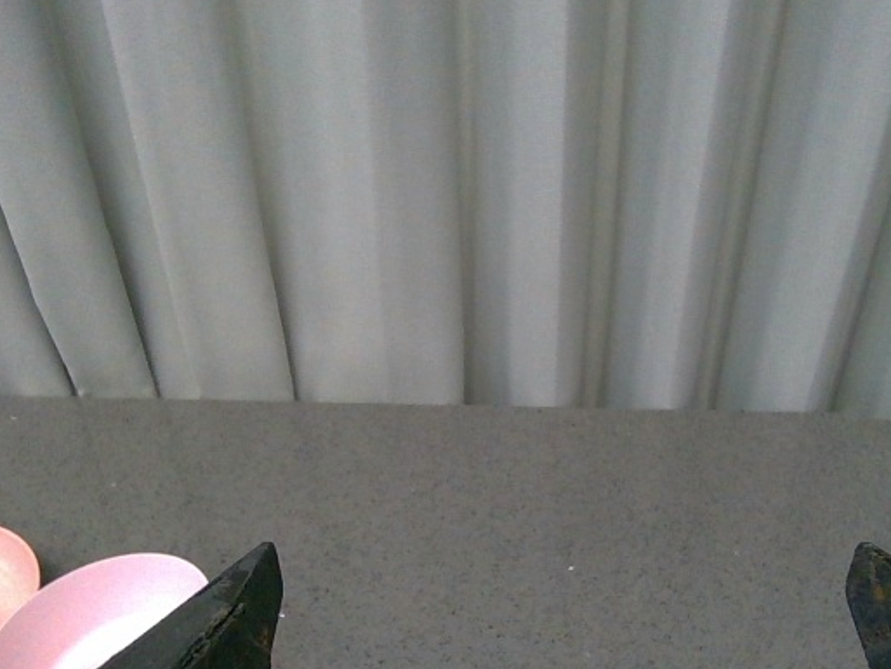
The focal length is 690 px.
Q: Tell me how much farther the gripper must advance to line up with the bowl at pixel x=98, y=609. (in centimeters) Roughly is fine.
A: 24 cm
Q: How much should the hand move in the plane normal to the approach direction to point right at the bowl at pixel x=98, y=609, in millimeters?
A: left by 264 mm / down by 266 mm
